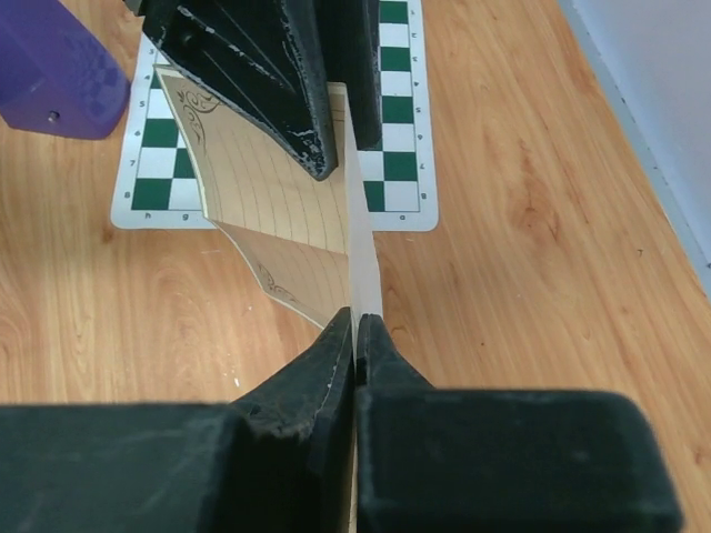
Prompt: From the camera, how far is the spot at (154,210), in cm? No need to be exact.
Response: 49 centimeters.

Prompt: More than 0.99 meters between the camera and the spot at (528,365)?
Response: Nope.

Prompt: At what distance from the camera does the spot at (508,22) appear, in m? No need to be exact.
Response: 0.60 meters.

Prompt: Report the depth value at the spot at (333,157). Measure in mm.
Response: 194 millimeters.

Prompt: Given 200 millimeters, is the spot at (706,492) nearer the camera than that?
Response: Nope.

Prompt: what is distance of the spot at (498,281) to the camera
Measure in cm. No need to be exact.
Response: 49 centimeters.

